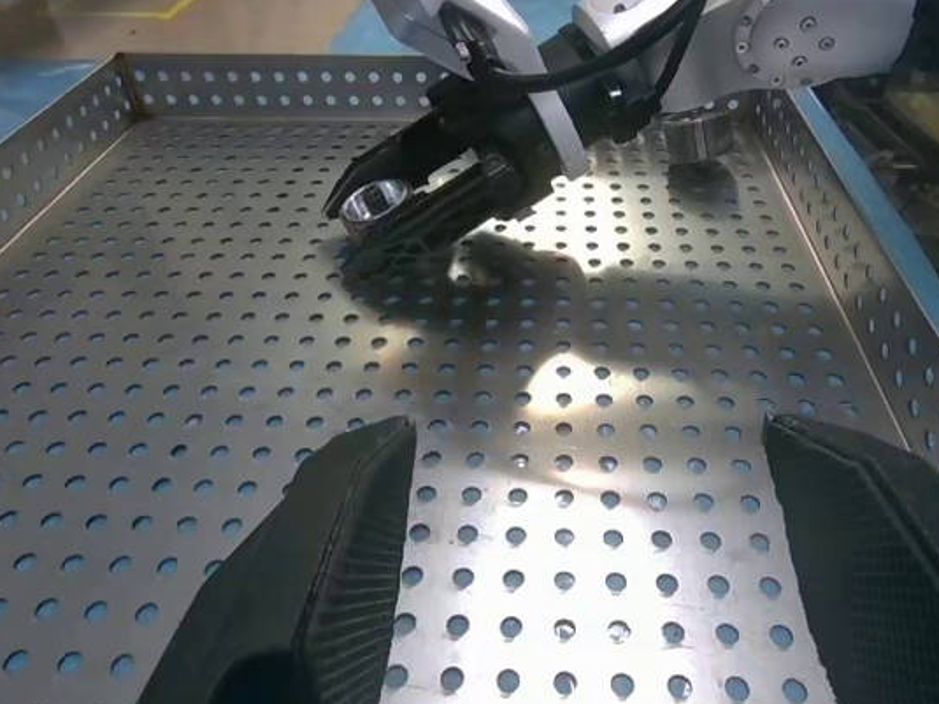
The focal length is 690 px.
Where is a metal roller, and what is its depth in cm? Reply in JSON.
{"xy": [369, 201], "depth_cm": 31.6}
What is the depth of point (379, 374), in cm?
26.5
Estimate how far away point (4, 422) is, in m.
0.25
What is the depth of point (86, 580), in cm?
20.2
